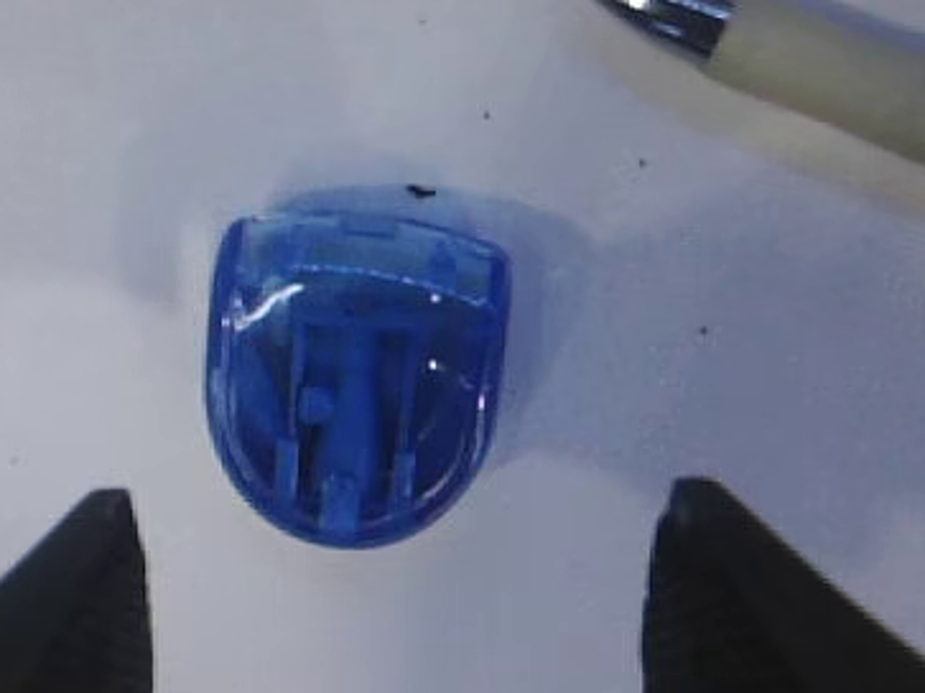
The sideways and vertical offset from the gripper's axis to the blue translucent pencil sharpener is 3 millimetres left and 2 millimetres up.
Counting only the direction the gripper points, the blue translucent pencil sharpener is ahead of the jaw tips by 35 millimetres.
